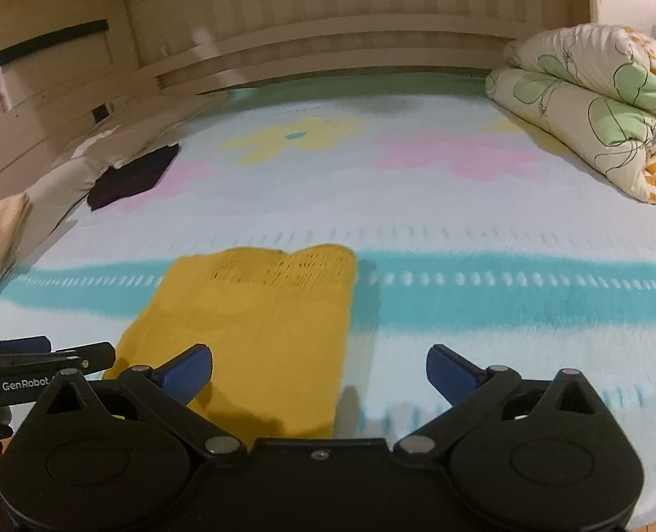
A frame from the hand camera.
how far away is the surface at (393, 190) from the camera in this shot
460 millimetres
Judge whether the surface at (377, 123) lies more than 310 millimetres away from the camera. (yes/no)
Yes
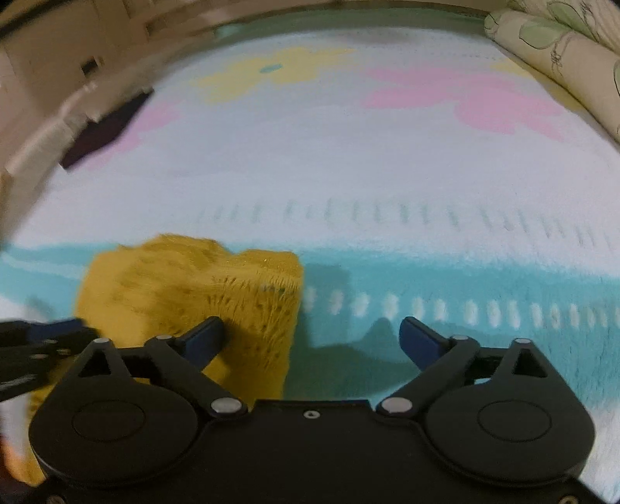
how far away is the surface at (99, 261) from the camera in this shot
224 millimetres
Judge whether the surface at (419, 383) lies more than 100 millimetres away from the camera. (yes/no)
No
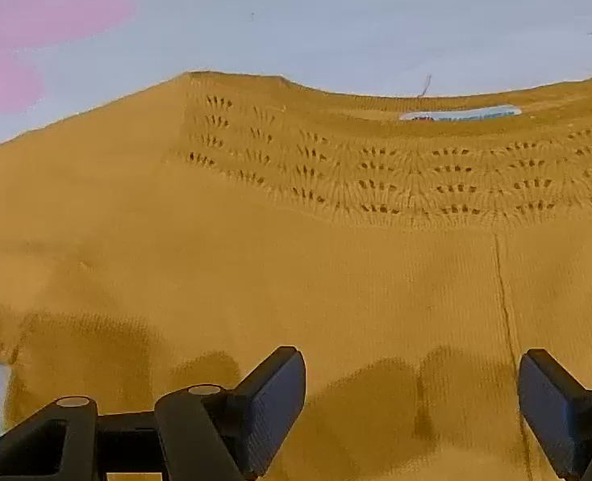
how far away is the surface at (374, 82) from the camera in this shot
302 millimetres
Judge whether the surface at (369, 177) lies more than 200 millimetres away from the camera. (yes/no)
Yes
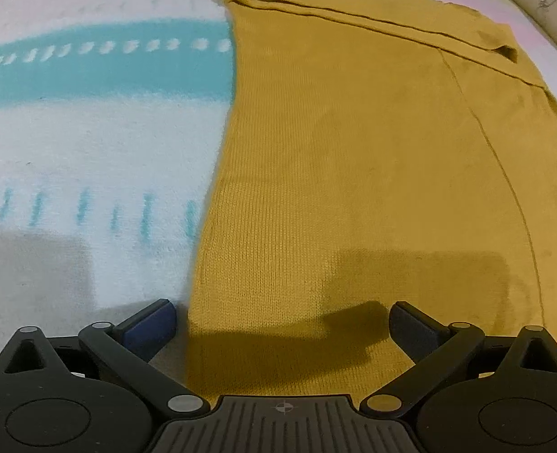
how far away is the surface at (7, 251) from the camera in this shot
125 millimetres
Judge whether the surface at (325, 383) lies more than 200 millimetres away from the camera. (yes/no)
No
